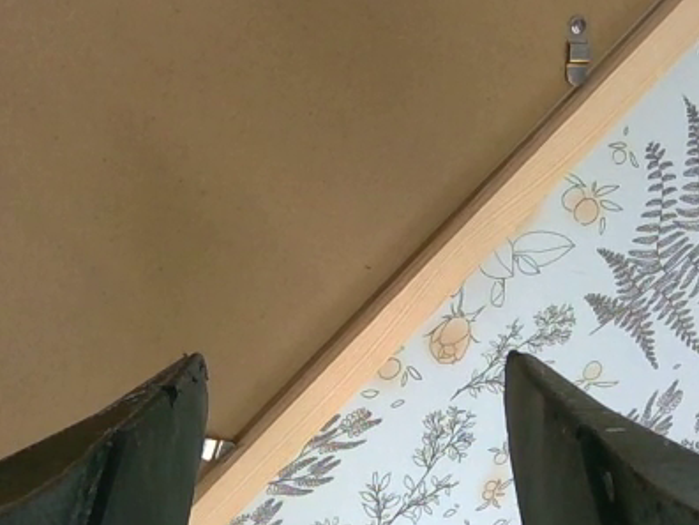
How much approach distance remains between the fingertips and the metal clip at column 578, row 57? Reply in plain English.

The approach depth from the fingertips to the metal clip at column 578, row 57 is about 13.5 cm.

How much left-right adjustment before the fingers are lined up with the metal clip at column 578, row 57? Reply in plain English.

With respect to the gripper tips, the lateral displacement of the metal clip at column 578, row 57 is 7.8 cm right.

